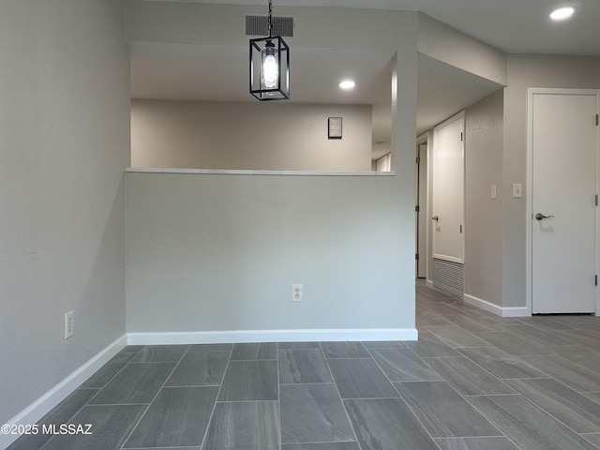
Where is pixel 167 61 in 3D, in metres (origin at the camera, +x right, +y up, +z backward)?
(-1.02, 1.26, -2.60)

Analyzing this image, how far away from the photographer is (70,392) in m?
1.63

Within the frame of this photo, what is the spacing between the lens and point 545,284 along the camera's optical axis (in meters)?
3.11

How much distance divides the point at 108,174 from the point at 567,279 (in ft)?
12.7

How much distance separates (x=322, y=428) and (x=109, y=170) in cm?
185

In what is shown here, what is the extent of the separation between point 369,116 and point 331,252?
2.01 metres

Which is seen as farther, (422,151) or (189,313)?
(422,151)

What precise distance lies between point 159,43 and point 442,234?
3567 mm

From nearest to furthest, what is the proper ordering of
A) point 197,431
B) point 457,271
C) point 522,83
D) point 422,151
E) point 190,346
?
point 197,431 → point 190,346 → point 522,83 → point 457,271 → point 422,151

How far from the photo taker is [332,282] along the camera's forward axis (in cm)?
241

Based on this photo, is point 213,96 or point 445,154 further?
point 445,154

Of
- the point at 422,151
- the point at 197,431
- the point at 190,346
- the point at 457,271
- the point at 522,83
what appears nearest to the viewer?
the point at 197,431

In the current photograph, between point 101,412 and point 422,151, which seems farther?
point 422,151

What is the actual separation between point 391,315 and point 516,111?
2244 mm

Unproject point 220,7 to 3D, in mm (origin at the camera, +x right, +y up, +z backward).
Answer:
(-550, 1512, -2348)

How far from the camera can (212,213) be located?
7.69ft

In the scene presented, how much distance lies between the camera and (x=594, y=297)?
3.13 metres

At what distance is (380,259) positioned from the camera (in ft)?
7.95

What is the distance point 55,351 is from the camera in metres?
1.55

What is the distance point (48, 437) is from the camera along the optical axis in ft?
4.29

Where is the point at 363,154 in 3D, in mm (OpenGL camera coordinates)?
(701, 784, -3748)

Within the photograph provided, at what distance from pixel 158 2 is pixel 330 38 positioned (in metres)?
1.20

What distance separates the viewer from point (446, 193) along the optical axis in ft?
13.3
